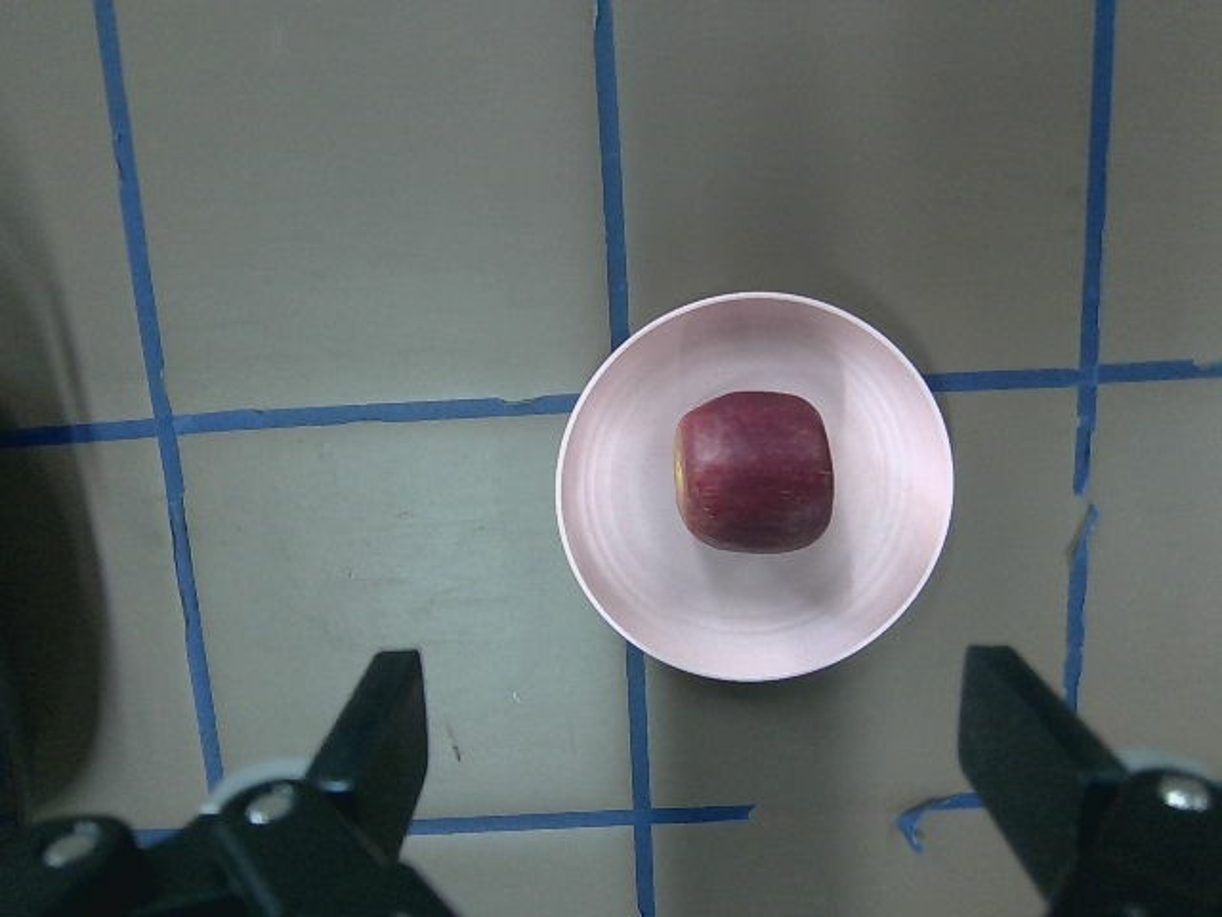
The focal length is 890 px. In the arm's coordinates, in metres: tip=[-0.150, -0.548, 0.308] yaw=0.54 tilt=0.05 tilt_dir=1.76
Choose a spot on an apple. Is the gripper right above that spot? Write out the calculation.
Apple: at (753, 457)
Going straight down, the gripper lands at: (653, 436)
Offset right in the image ≈ 0.042 m
Offset up in the image ≈ 0.000 m
Image right, in the arm's axes = (cos(yaw), sin(yaw)) = (cos(0.54), sin(0.54)) = (0.858, 0.514)
Image up, in the arm's axes = (-sin(yaw), cos(yaw)) = (-0.514, 0.858)
Move = offset right × image right + offset up × image up = 0.042 × (0.858, 0.514) + 0.000 × (-0.514, 0.858) = (0.036, 0.022) m
New position = tip + move = (-0.150, -0.548) + (0.036, 0.022) = (-0.114, -0.526) m
Length of the move = √(0.036² + 0.022²) = 0.042 m
Lined up (within 0.02 m)? 0.042 ≥ 0.02, so no
